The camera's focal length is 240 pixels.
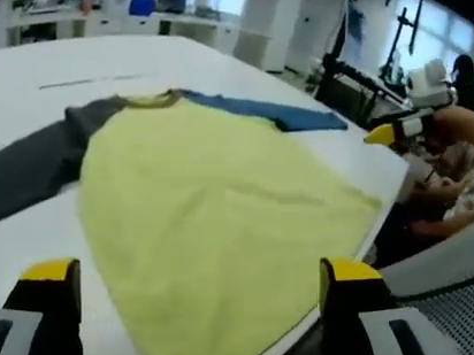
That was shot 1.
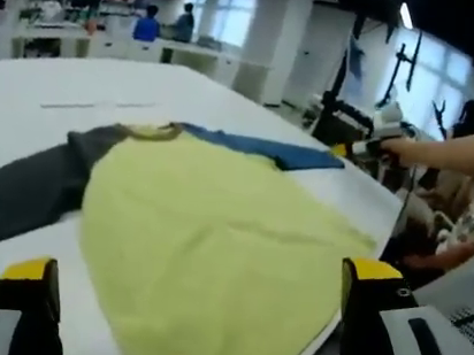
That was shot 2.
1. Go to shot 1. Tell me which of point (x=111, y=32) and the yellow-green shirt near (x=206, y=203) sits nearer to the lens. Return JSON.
{"estimate": "yellow-green shirt near (x=206, y=203)"}
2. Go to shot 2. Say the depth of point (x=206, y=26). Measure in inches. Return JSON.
{"estimate_in": 188.8}
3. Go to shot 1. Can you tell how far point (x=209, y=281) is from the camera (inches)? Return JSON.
{"estimate_in": 7.4}
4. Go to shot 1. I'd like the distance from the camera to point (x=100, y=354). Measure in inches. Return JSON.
{"estimate_in": 4.5}
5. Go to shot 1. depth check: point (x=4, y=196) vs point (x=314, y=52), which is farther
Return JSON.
{"estimate": "point (x=314, y=52)"}
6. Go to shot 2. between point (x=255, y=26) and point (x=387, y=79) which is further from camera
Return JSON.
{"estimate": "point (x=255, y=26)"}
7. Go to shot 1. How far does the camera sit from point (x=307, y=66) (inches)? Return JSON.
{"estimate_in": 166.1}
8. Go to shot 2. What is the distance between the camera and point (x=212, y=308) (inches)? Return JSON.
{"estimate_in": 7.5}
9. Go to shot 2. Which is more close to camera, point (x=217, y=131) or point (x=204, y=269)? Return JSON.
{"estimate": "point (x=204, y=269)"}
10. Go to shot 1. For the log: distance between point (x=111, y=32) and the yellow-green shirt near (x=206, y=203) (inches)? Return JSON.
{"estimate_in": 93.6}
